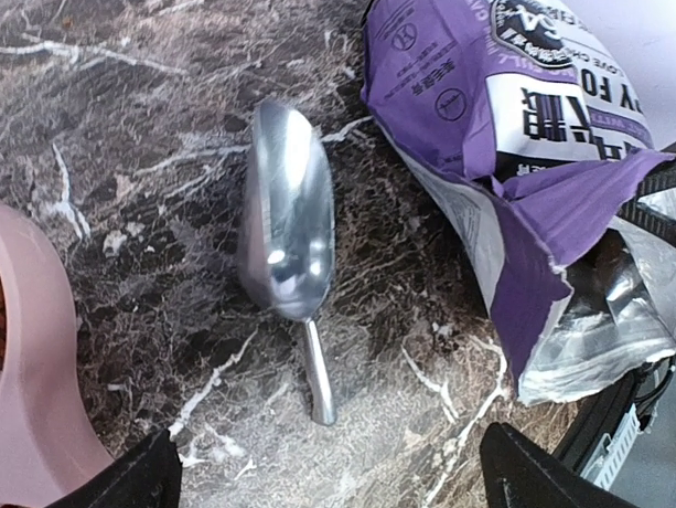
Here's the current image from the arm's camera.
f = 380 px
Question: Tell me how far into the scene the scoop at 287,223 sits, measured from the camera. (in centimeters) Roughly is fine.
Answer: 17 cm

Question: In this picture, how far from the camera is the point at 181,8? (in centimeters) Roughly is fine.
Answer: 25 cm

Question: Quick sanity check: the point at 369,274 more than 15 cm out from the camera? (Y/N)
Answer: Y

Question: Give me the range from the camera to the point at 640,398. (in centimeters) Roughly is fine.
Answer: 35 cm

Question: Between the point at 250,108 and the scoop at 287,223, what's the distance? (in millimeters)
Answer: 126 mm

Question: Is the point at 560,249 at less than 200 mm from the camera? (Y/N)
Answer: Y

